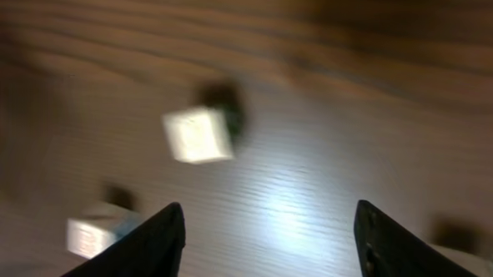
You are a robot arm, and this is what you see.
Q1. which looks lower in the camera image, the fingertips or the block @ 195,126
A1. the fingertips

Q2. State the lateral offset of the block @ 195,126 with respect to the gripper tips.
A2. 4.6 centimeters to the left

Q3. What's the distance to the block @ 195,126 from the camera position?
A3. 17.8 centimeters

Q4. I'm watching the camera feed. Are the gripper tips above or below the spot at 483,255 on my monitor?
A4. above

